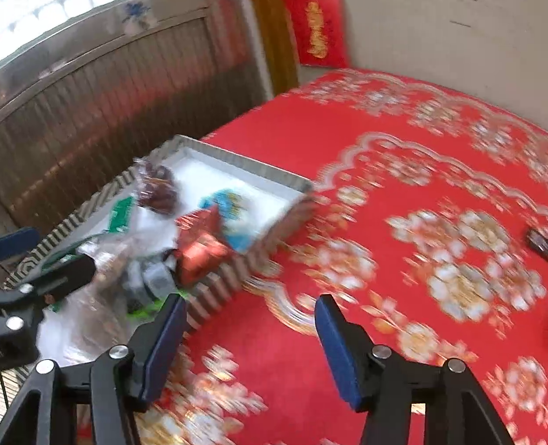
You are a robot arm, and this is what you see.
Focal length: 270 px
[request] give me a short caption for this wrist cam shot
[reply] Gripper over a patterned red tablecloth
[request] Is it the red floral cloth at <407, 177> or the tray at <249, 256> that's closer to the camera?
[reply] the tray
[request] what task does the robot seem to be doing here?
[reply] It looks like a pick-and-place task with the small items in the box.
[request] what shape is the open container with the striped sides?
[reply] It's a shallow rectangular box.
[request] Range to the point at <317, 39>?
[reply] 58.4 cm
